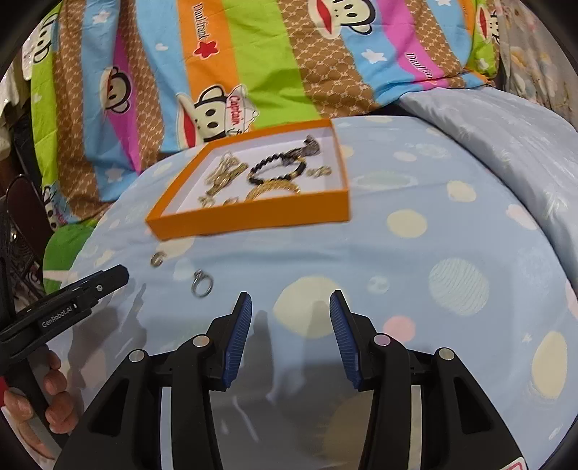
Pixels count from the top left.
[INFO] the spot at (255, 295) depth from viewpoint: 0.155 m.
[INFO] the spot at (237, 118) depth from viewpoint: 0.477 m.
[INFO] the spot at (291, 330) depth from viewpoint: 0.131 m.
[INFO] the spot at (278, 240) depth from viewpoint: 0.185 m.
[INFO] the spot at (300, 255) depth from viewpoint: 0.171 m.
